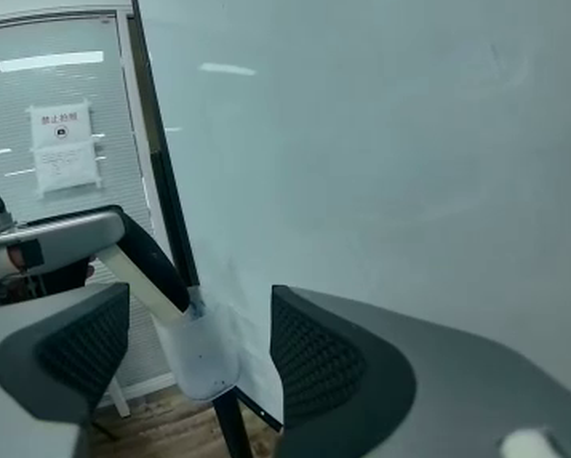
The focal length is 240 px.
**Question:** Which one is closer to the lens, point [72, 157] or the translucent plastic whiteboard box at [200, 361], in this image?
**Answer:** The translucent plastic whiteboard box at [200, 361]

**Question:** Which lies at a shorter distance from the camera: point [411, 224] or point [242, 85]?
**Answer:** Point [411, 224]

**Question:** More than 30 centimeters between the camera and point [267, 186]?
**Answer:** No

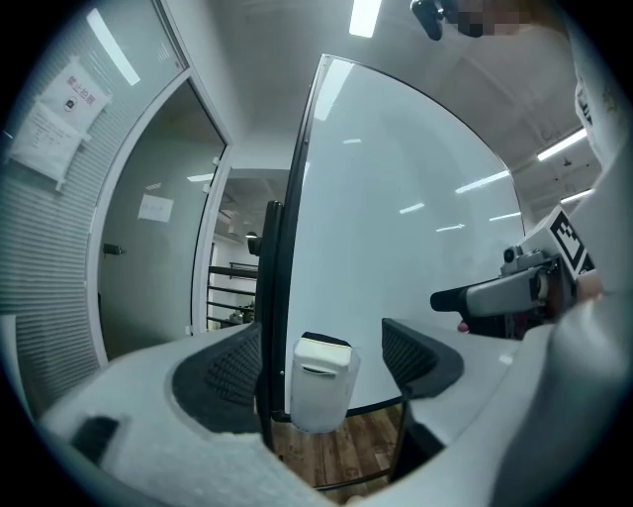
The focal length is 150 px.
**Question:** Which one is closer to the lens, the whiteboard box at [318, 387] or point [210, 196], in this image?
**Answer:** The whiteboard box at [318, 387]

**Question:** Which lies at a shorter distance from the camera: point [429, 243] or point [283, 387]?
**Answer:** Point [283, 387]

**Question:** More than 10 centimeters between the camera and point [321, 152]?
**Answer:** Yes

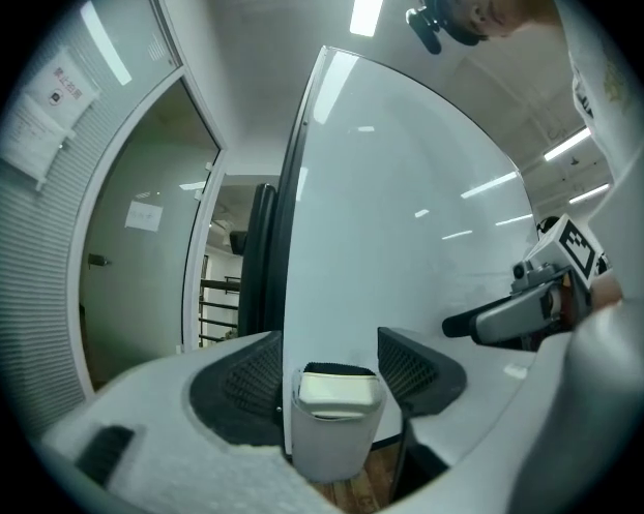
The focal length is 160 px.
**Question:** Which one is closer to the lens, point [420, 269] or point [434, 146], in this image?
**Answer:** Point [420, 269]

**Question:** Which lies at a shorter distance from the camera: point [389, 153] or the eraser at [339, 391]?
**Answer:** The eraser at [339, 391]

**Question:** More than 6.8 centimeters between the camera and point [320, 297]?
**Answer:** Yes

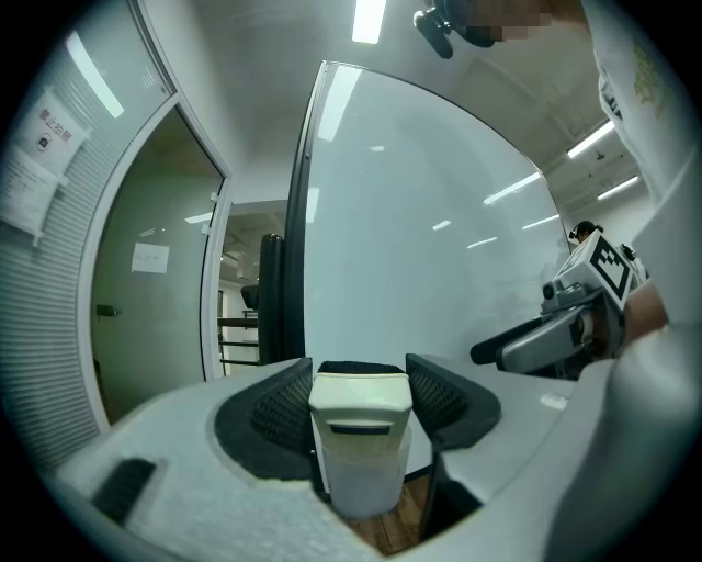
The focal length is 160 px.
**Question:** Which one is closer to the lens, point [261, 154] or the eraser at [361, 396], in this image?
**Answer:** The eraser at [361, 396]

**Question:** Which lies at a shorter distance from the camera: point [235, 294] or point [412, 310]?
**Answer:** Point [412, 310]

**Question:** More than 8.4 centimeters between the camera and point [275, 313]?
**Answer:** Yes

